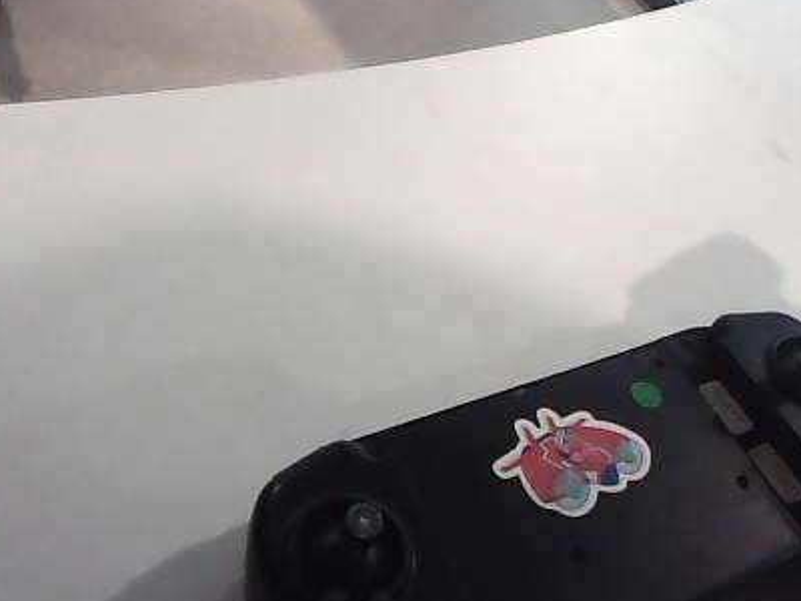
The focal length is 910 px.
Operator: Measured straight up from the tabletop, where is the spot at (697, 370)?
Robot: 1.1 in.
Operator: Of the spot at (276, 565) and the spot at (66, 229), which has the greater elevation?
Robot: The spot at (276, 565).
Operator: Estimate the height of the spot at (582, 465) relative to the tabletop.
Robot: 1.2 in.
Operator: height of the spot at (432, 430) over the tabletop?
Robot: 1.2 in.
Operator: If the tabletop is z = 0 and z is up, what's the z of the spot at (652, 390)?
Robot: 1.1 in.
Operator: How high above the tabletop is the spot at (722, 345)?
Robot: 1.3 in.
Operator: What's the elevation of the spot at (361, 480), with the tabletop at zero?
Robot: 1.6 in.
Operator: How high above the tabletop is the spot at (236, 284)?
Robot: 0.0 in.
